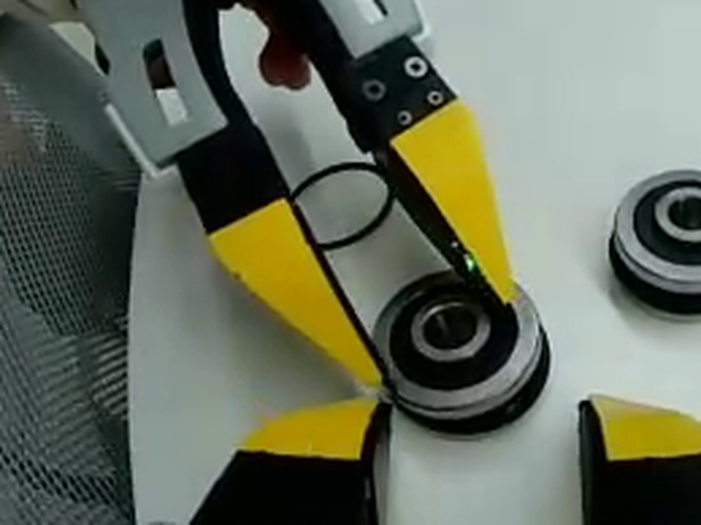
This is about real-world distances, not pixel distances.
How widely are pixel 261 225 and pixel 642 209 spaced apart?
9.7 cm

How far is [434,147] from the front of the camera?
126 millimetres

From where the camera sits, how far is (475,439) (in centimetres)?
13.3

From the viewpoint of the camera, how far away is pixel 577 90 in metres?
0.208

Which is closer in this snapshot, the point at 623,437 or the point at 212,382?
the point at 623,437

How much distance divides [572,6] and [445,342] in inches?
8.35

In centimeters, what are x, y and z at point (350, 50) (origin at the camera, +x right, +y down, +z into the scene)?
(-0.1, -5.0, 13.1)

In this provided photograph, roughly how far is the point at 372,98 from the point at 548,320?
0.074 metres

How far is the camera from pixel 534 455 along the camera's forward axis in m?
0.125

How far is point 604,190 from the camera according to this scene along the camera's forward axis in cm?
17.0

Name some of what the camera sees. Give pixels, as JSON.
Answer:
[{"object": "loose rubber ring", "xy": [336, 209]}]

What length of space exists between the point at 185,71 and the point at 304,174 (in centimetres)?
9.8

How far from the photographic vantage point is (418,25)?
0.132 m

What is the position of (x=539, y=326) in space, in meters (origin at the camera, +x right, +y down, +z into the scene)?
(0.045, 0.016, 0.133)

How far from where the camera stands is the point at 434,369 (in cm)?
12.8

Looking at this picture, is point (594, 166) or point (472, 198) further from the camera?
point (594, 166)

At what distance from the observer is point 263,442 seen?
0.102 meters

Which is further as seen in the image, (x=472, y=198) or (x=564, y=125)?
(x=564, y=125)
